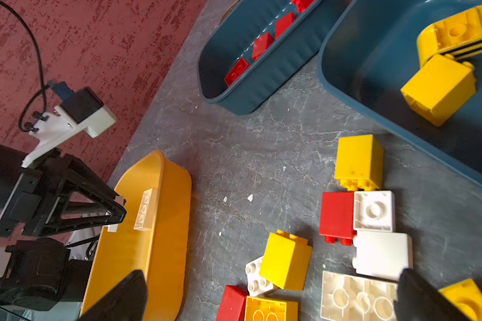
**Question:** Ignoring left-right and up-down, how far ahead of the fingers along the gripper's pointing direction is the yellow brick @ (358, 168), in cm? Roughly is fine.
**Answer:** 12 centimetres

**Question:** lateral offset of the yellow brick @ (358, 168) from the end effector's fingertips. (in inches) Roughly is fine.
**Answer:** Right: 3 inches

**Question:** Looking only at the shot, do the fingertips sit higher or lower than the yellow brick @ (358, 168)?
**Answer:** Lower

